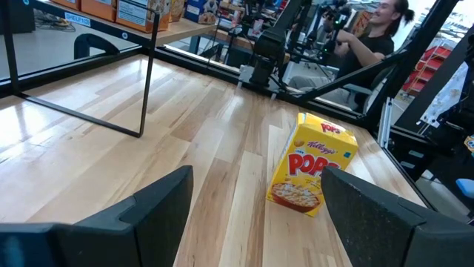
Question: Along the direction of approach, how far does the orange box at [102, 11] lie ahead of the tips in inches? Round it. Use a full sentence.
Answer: In the pointing direction, the distance still to close between the jaws and the orange box at [102, 11] is 9 inches.

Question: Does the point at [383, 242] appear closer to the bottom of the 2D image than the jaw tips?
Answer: Yes.

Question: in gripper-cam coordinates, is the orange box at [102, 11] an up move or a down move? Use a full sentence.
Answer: Judging by the wrist camera, the tool tip reaches alignment with the orange box at [102, 11] by moving up.

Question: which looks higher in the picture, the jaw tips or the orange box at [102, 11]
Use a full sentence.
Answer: In the picture, the orange box at [102, 11] appears higher than the jaw tips.

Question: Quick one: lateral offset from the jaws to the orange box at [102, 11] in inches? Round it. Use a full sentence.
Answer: The left-right offset of the orange box at [102, 11] with respect to the end effector is 7 inches left.

